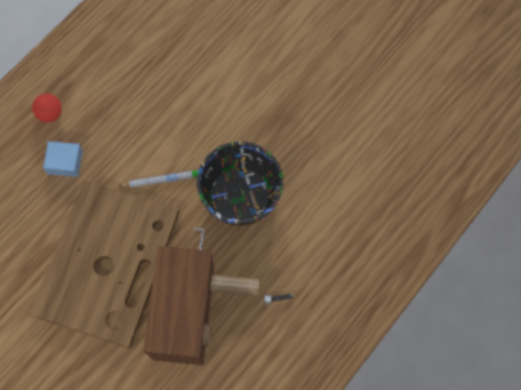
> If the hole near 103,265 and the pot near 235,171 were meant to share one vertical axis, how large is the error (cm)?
21.5
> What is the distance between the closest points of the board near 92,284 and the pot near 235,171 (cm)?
3.7
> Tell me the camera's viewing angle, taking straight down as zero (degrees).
20
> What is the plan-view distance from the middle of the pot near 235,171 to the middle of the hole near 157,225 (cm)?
12.4
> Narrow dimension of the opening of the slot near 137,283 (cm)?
1.7
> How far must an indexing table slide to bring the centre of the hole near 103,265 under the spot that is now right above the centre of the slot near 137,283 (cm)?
5.4
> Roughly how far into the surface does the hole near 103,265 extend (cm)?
1.5
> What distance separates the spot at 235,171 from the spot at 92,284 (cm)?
25.8
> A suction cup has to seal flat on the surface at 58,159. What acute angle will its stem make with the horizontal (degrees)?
90
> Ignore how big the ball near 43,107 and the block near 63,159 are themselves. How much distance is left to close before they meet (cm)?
3.4
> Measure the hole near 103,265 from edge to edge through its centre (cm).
2.8
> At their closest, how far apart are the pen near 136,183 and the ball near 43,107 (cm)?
13.9
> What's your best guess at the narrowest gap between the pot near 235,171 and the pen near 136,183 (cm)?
1.6
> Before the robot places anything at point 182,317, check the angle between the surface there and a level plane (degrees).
0
